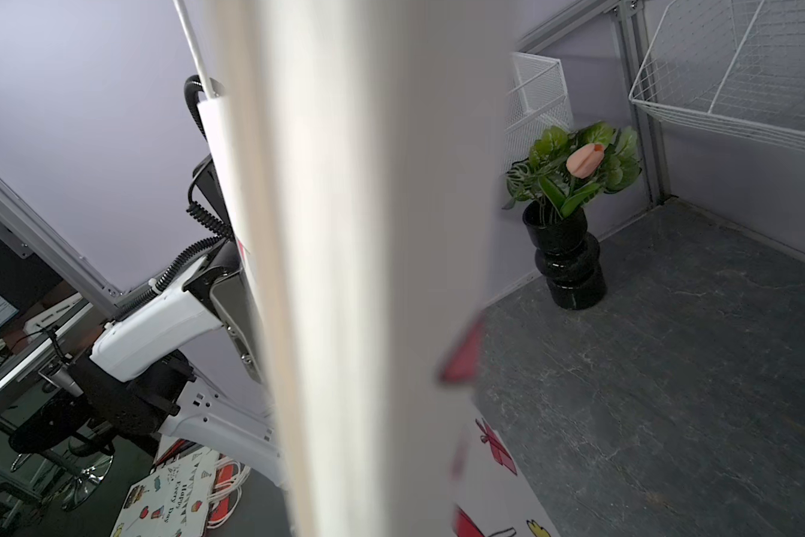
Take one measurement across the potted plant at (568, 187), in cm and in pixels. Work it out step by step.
True span ≈ 23.2 cm
Opposite edges: (544, 275), (586, 127)
Span in the image = sqrt((586 - 544)^2 + (275 - 127)^2) = 154 px
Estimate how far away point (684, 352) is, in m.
0.567
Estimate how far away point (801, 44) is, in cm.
44.8
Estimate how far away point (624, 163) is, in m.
0.541
